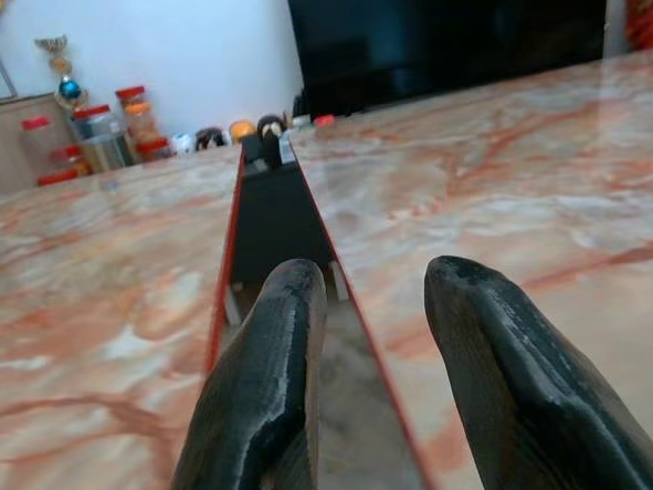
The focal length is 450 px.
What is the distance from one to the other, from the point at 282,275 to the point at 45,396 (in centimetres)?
27.6

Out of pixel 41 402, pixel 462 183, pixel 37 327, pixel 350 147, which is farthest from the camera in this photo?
pixel 350 147

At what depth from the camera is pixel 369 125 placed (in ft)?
2.708

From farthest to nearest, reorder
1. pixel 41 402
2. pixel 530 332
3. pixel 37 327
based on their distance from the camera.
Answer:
pixel 37 327 > pixel 41 402 > pixel 530 332

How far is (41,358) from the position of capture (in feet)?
1.068

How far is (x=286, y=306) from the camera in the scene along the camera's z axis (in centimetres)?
7.4

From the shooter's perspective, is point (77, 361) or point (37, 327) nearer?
point (77, 361)

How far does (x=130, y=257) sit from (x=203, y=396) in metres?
0.449

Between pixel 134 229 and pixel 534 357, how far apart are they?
56.1 cm

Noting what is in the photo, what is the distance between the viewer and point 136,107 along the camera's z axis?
1375 millimetres

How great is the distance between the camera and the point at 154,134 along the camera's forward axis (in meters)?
1.415

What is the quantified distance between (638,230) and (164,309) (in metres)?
0.364

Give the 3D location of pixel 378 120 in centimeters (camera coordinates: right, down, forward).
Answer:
(9.8, -24.0, 84.8)

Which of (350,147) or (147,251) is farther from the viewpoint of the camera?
(350,147)

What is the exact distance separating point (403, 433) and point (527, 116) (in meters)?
0.597

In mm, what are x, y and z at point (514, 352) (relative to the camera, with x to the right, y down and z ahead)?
(27, 16, 64)

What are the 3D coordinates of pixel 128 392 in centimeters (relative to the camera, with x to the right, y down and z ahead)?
(-12.1, 9.0, 27.1)

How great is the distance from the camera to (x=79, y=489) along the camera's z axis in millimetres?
215

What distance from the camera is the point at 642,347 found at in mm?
225

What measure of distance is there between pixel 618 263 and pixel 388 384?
0.179 m

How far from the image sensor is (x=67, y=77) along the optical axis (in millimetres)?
1447

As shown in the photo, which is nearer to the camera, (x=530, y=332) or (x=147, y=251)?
(x=530, y=332)

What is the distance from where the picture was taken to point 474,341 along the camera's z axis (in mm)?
74
